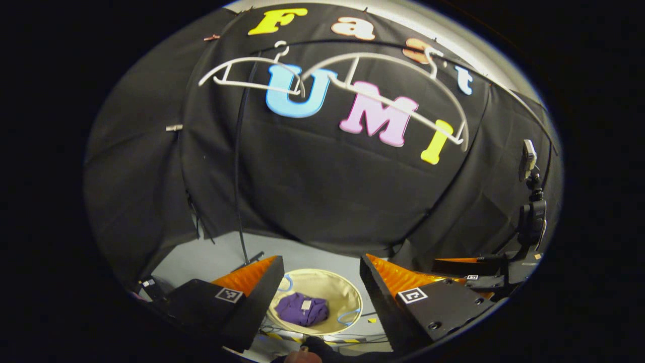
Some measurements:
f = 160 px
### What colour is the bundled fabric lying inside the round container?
The bundled fabric is purple.

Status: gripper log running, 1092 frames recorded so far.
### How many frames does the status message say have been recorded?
The status message says 1092 frames have been recorded.

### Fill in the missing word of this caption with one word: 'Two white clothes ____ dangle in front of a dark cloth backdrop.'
Hangers

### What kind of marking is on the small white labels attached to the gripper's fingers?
They carry black-and-white square marker patterns.

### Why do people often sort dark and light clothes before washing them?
They do it to stop dye from the dark clothes staining the light ones.

### Which sits closer to the camera, the thin black pole at (x=236, y=171) or the grey floor at (x=211, y=257), in this frame?
the thin black pole

